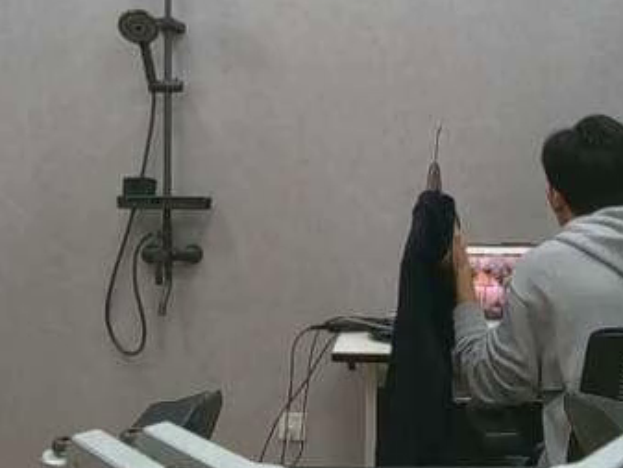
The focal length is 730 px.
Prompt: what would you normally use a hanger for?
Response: hanging up clothes

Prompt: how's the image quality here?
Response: a bit soft and low-res

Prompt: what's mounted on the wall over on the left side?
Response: it's a dark shower set with a handheld head and a hose.

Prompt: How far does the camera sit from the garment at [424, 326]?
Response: 4.3ft.

